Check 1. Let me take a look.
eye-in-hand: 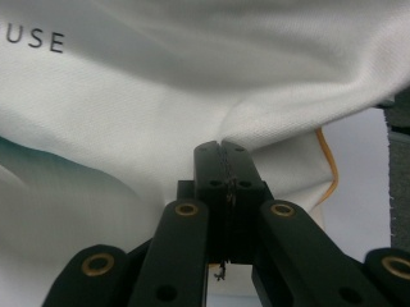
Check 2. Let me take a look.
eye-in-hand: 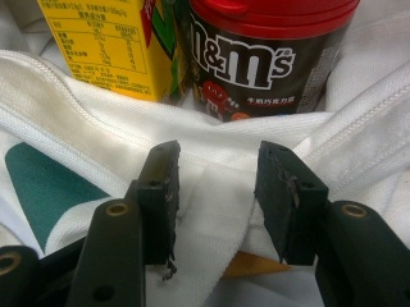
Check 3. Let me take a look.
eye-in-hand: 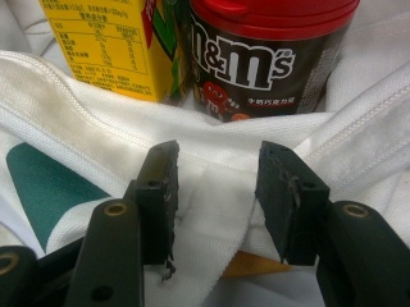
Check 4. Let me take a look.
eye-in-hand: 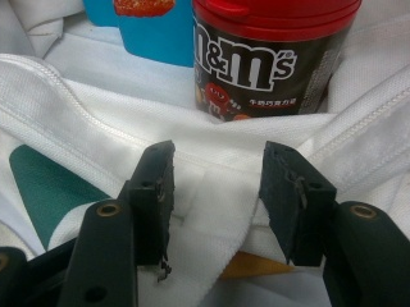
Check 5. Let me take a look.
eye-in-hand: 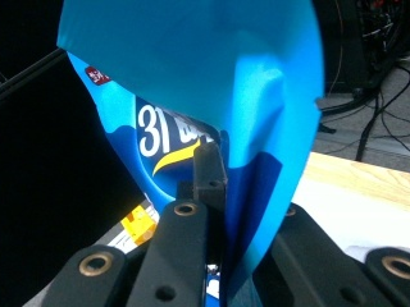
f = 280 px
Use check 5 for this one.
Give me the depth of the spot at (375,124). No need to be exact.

About 141 cm.

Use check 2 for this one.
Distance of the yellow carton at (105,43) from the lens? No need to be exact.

10 cm.

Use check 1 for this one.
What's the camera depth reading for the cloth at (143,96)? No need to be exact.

Roughly 16 cm from the viewpoint.

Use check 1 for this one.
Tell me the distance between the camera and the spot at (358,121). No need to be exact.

The depth is 36 cm.

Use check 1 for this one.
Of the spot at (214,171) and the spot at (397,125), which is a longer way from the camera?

The spot at (397,125) is further.

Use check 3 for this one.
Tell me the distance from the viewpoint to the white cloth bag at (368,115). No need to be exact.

Looks like 10 cm.

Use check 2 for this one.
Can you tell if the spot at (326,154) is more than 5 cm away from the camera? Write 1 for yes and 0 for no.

1

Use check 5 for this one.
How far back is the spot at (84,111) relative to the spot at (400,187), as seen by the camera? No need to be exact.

Roughly 66 cm farther from the camera.

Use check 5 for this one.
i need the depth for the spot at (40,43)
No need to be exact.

100 cm.

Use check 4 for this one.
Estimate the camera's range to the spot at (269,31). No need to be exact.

It's 9 cm away.

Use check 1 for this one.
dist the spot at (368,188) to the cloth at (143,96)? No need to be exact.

Around 25 cm, point to point.

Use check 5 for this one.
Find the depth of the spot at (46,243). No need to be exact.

Looks like 113 cm.

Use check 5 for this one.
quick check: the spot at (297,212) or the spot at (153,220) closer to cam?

The spot at (297,212) is the nearer one.

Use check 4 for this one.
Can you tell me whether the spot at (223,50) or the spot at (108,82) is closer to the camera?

Closer: the spot at (223,50)

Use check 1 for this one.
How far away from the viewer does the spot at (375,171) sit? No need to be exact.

The camera is 30 cm from the spot at (375,171).

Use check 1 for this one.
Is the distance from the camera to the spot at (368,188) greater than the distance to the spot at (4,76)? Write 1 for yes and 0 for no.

1

